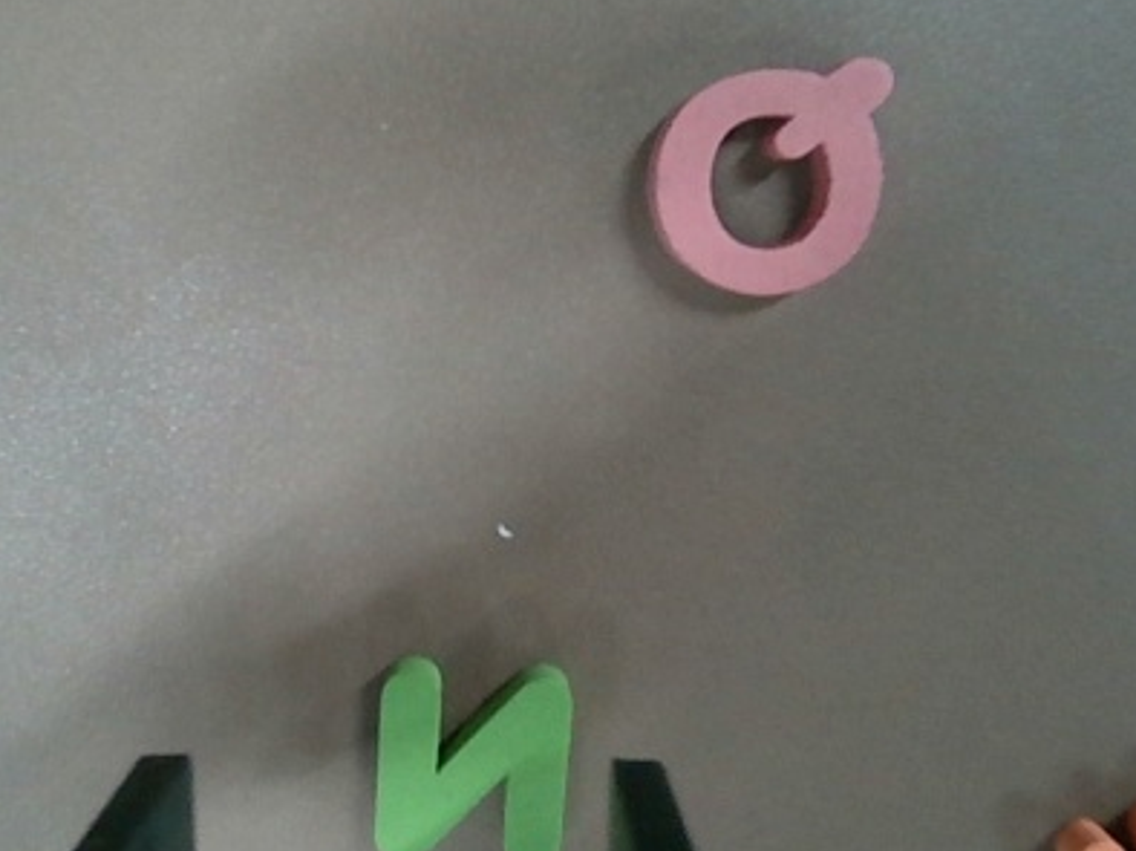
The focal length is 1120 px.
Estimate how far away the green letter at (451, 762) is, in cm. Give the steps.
Actual size ~ 2.9 cm
Endpoints: (379, 758), (566, 770)
Size in the image = sqrt((566 - 379)**2 + (770 - 758)**2) = 187 px
Depth = focal length * actual size / size in the image = 1120 * 2.9 / 187 = 17.4 cm
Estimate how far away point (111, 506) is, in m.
0.17
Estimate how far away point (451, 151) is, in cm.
16.7
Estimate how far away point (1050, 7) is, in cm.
16.5
